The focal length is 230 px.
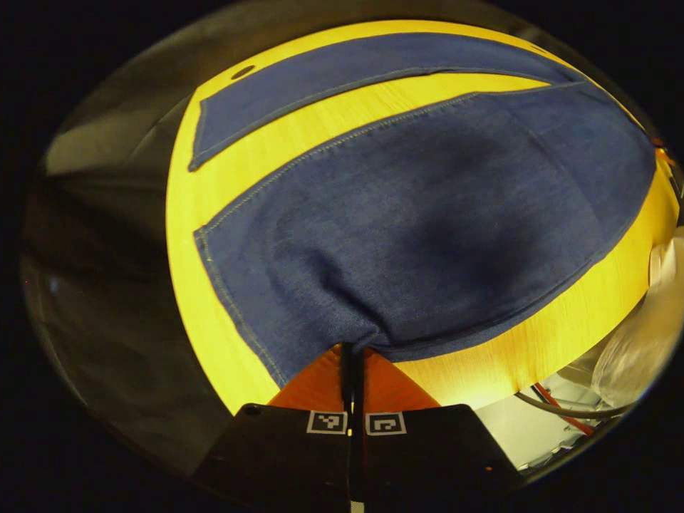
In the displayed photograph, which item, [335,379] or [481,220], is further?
[481,220]

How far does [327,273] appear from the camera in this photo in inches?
6.34

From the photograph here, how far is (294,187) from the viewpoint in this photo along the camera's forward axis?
177 millimetres

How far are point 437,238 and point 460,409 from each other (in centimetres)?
11.9

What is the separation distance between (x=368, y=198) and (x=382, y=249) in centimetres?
4.4

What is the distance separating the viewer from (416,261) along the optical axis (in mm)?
147

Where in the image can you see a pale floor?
(520,435)

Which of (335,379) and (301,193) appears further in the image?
(301,193)

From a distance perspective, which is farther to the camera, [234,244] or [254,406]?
[234,244]

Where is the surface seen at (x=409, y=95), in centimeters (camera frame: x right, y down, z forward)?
(6.2, -17.9, 16.2)

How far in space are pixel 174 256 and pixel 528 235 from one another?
0.353 m

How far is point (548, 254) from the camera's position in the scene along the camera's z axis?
0.116 metres

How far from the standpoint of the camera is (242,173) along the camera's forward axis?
0.200 metres

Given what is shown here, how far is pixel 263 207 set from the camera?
7.22 inches

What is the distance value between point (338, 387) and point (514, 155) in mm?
220

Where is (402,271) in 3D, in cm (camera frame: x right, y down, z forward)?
(4.0, 1.1, 14.9)

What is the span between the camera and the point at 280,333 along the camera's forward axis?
17.0cm

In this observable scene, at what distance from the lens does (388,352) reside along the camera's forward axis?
0.138 metres
